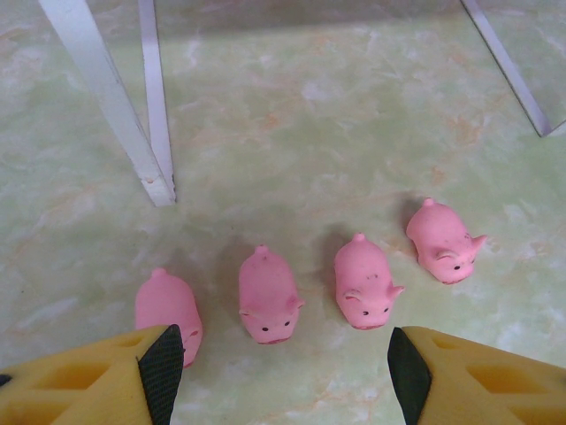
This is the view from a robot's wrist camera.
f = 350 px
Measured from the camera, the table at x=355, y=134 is 24.7 cm away.
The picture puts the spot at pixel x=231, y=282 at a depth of 19.9 cm.
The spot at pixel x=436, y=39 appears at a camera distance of 29.4 cm.
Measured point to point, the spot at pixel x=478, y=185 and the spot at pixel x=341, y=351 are 14.9 cm apart.
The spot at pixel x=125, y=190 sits 21.5 cm from the camera.
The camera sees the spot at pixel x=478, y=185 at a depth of 24.0 cm.
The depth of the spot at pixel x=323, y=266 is 20.7 cm.
